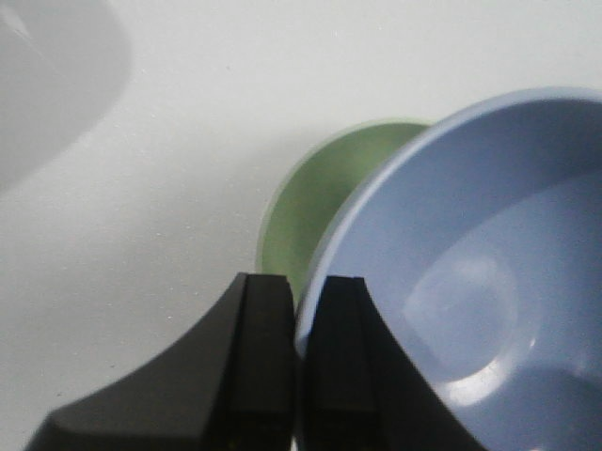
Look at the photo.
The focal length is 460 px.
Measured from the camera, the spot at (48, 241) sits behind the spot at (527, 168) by 102 mm.
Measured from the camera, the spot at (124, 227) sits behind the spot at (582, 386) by 91 mm.
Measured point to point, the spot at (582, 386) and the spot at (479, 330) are 38 mm apart.
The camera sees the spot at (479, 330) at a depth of 168 mm.
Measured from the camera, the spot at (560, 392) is 162 mm away.
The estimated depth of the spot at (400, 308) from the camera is 162 mm.
